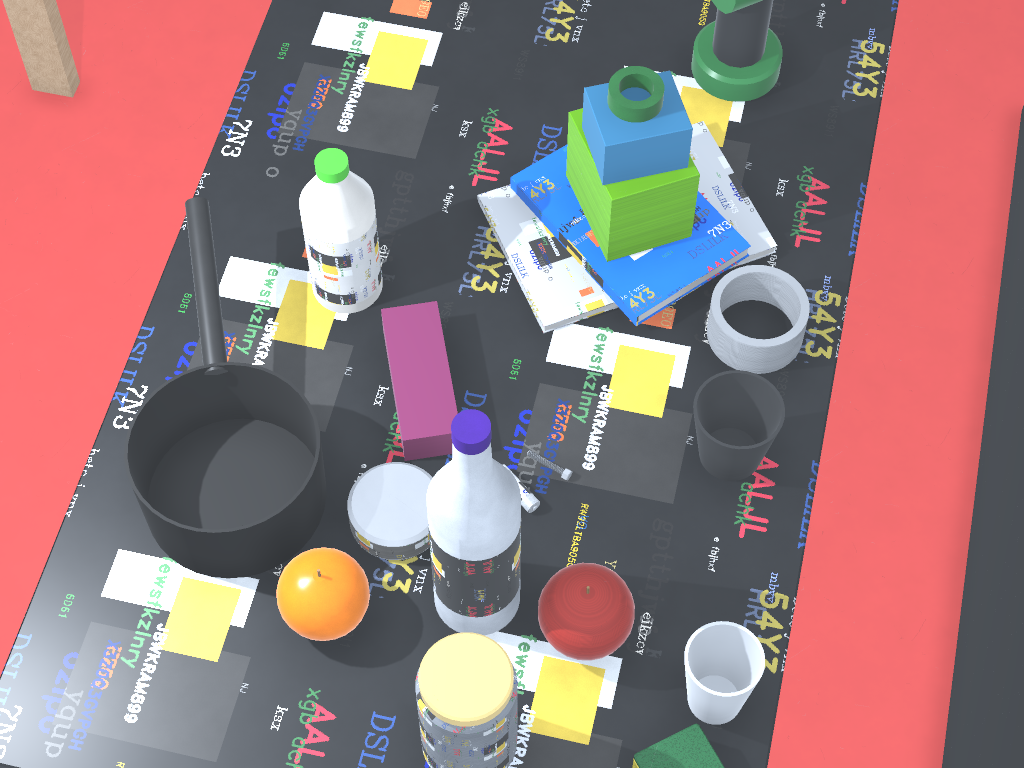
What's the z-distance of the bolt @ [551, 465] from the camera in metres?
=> 1.72
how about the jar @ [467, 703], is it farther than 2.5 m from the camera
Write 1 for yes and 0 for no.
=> 0
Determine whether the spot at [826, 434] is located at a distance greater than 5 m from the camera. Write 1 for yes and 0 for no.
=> 0
